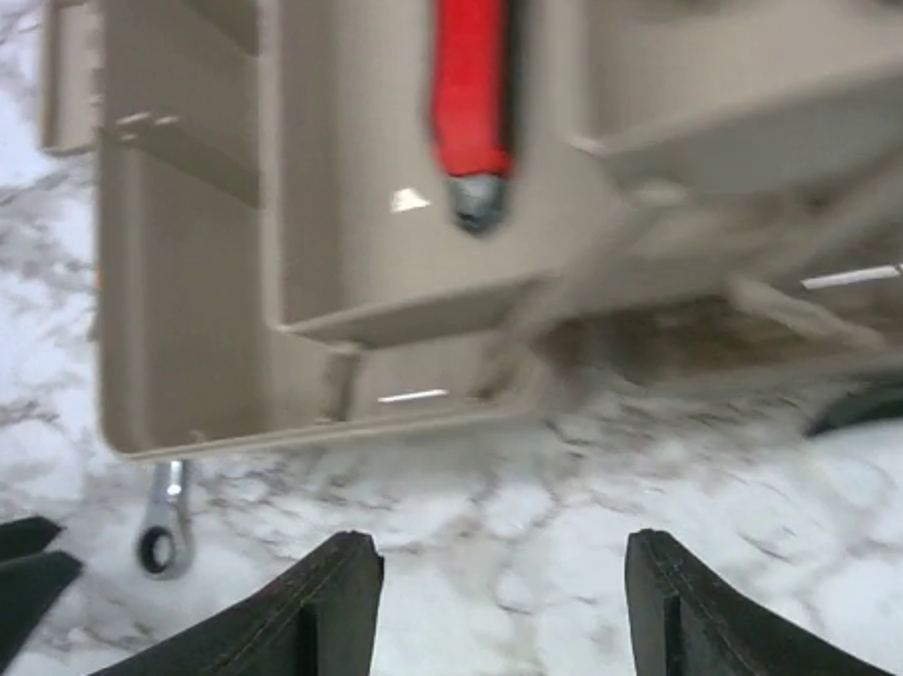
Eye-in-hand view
### Which direction and how far sideways to align the fingertips with the handle at pixel [478, 18] (centimeters)? Use a full sentence.
Compared with the fingertips, the handle at pixel [478, 18] sits off to the side by 1.2 centimeters left.

### Suppose you drive the end effector forward by 49 centimeters. Would you still come up short of the handle at pixel [478, 18]?
No.

